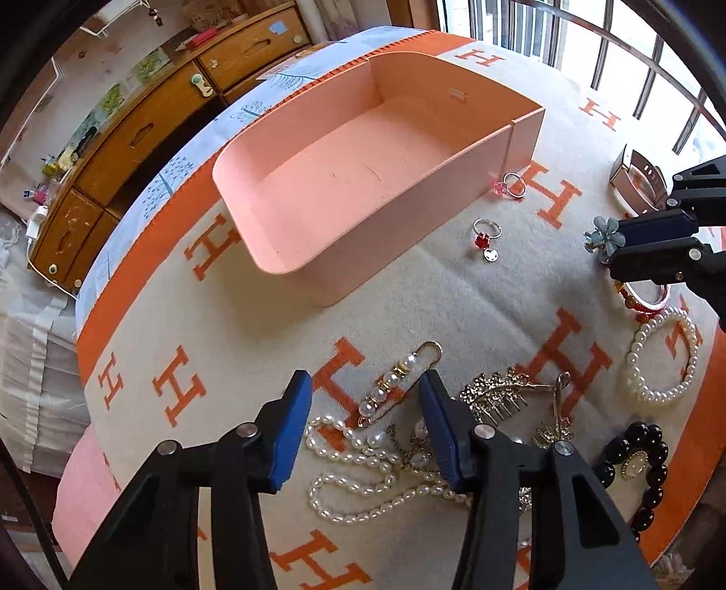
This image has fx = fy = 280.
Depth check: which is nearer the camera, the spot at (262, 475) or the spot at (407, 169)? -> the spot at (262, 475)
Does this frame include the pearl safety-pin brooch? True or false? -> true
Can you see the gold hair comb? True or false? -> true
